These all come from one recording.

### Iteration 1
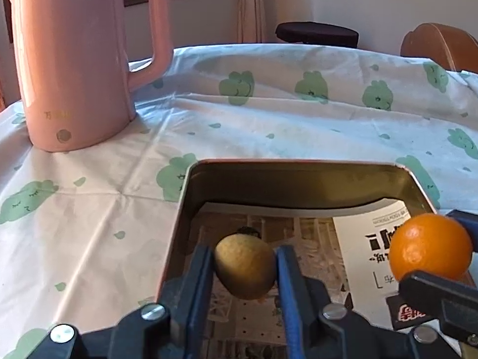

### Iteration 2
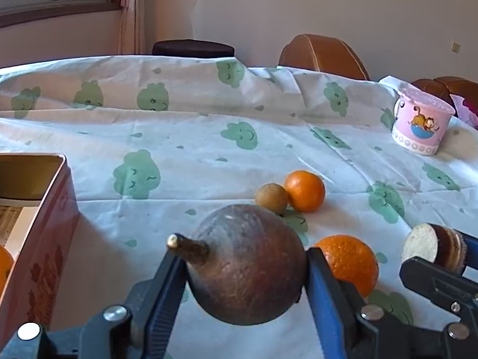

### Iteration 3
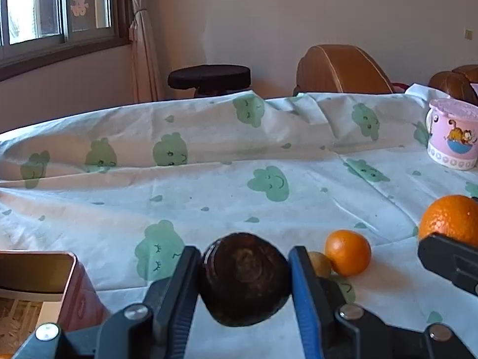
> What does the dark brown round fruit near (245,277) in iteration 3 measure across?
About 3.4 centimetres
